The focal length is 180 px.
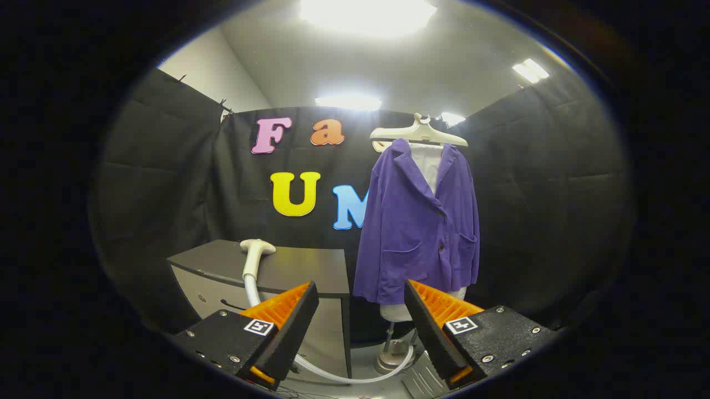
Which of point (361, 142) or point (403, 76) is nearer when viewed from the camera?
point (361, 142)

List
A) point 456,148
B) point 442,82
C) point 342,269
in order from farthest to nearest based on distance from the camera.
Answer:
point 442,82
point 456,148
point 342,269

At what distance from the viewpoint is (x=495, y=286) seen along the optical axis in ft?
2.251

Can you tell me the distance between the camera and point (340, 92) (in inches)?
95.31

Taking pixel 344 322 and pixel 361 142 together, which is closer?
pixel 344 322

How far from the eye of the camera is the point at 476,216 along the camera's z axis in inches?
21.61

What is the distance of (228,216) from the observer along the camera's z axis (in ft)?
2.959

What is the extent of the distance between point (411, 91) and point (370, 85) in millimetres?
664

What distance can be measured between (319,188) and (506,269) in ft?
3.969

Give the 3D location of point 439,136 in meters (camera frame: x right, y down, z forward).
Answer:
(0.302, -0.306, 0.595)

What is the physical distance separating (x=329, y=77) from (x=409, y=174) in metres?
2.572

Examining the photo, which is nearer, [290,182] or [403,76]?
[290,182]

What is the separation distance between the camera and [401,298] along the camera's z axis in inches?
20.15

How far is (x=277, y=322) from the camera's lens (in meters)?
0.079

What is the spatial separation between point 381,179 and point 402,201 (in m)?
0.104

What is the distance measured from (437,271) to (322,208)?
2.569ft

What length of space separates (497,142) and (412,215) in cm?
86.6

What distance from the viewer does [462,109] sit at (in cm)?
253.1

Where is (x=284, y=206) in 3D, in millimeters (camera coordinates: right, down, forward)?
(-457, -3, 1039)

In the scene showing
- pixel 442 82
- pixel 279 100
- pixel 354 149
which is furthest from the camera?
pixel 279 100

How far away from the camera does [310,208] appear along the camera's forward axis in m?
1.072

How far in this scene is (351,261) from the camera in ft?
3.563

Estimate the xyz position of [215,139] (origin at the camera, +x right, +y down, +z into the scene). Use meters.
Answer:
(-0.979, -0.521, 0.854)
